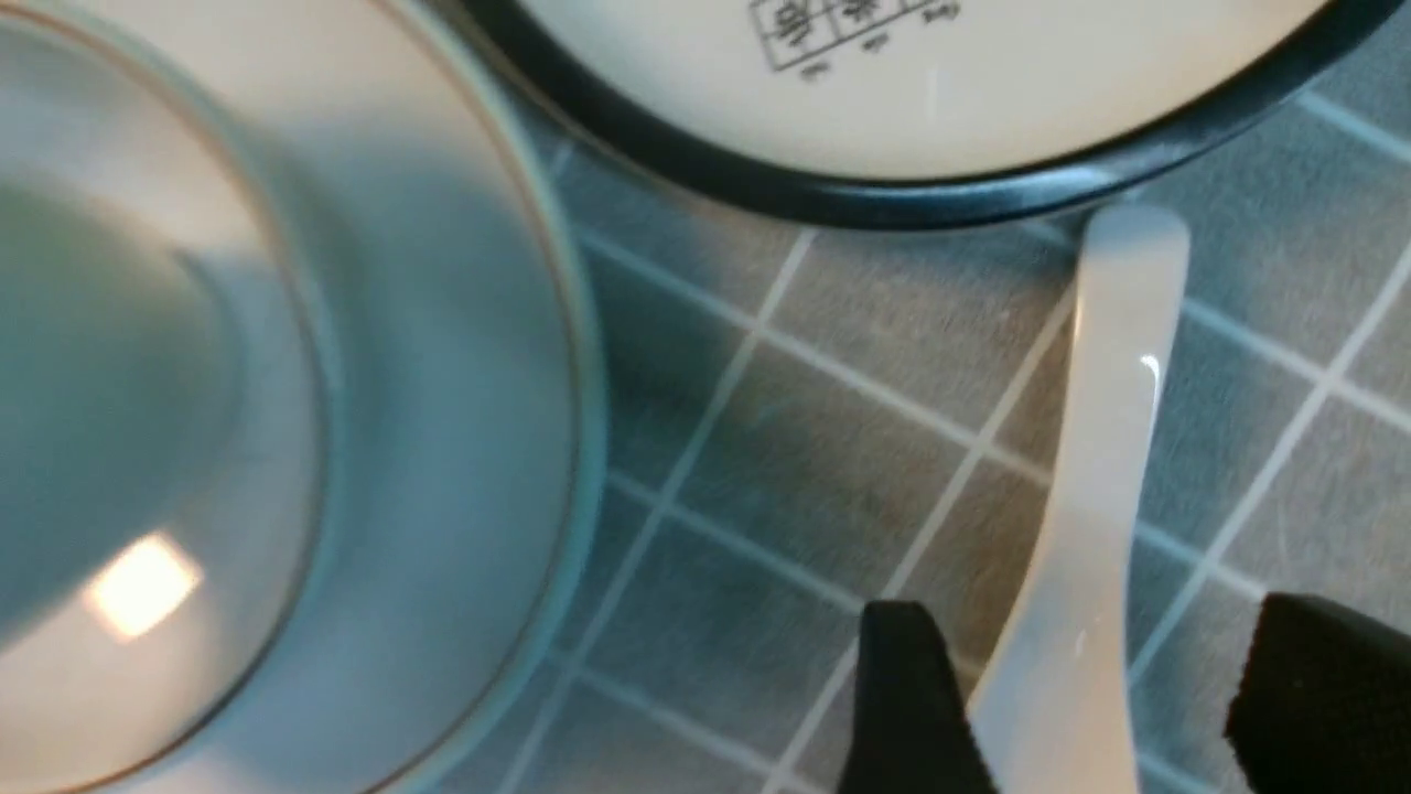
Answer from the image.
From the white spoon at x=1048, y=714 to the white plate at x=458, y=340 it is 13.3 cm.
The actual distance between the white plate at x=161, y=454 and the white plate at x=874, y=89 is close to 15.2 cm.
